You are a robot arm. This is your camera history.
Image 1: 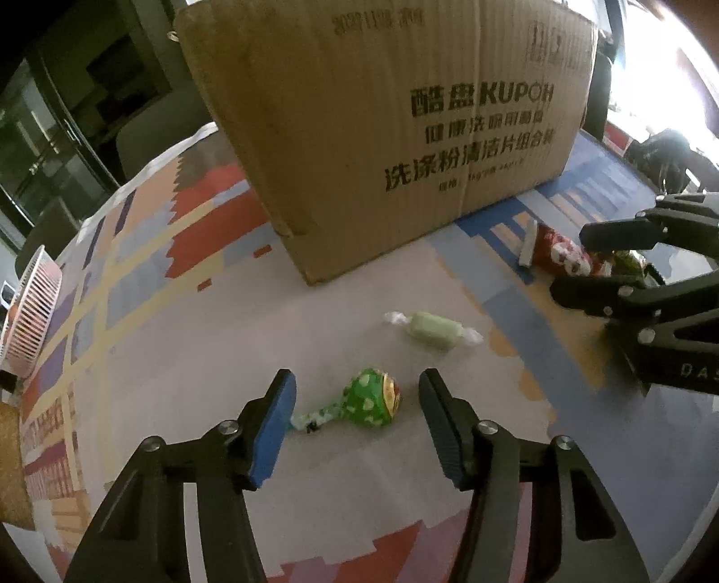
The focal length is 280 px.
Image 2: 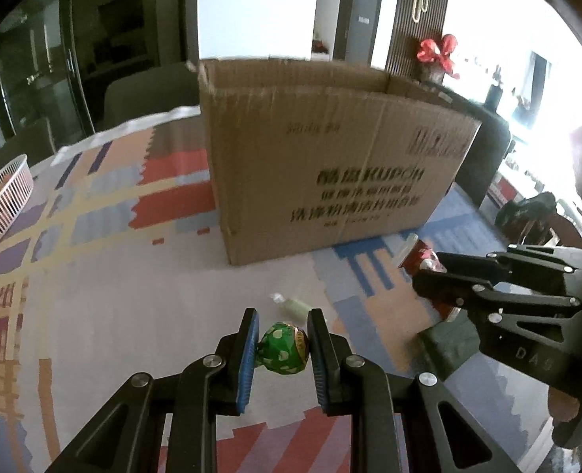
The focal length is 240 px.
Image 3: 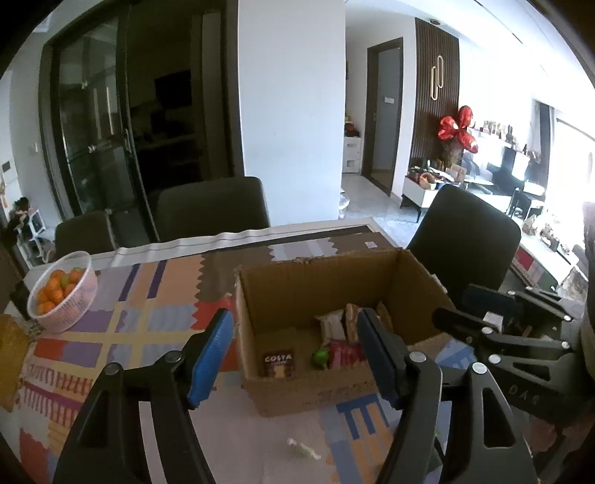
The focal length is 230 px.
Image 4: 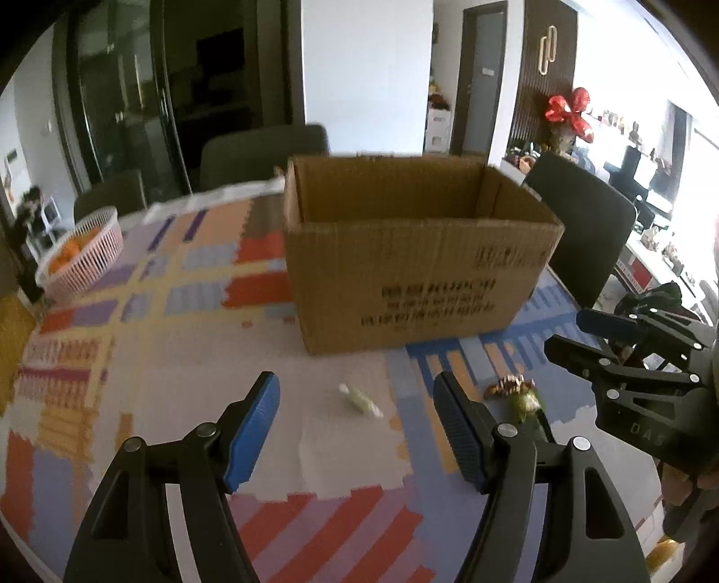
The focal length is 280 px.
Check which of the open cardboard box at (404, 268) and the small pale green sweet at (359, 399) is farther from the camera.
small pale green sweet
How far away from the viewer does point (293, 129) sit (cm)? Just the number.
62.5
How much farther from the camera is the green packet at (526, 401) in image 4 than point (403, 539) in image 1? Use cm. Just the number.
13.0
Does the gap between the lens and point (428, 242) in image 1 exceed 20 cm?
No.
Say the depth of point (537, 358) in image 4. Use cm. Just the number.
26.7
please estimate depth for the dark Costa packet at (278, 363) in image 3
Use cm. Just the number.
29.8
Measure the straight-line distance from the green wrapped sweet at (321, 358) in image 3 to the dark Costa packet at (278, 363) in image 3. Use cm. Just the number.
6.2
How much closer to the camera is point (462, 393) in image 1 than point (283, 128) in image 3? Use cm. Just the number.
103.0
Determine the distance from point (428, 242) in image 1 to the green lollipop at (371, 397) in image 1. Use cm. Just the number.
10.1
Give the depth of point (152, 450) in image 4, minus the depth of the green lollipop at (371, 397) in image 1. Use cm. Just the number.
-3.9
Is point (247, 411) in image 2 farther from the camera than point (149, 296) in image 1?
No.
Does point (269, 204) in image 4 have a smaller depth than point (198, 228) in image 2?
No.
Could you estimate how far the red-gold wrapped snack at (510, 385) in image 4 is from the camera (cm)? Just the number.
23.2
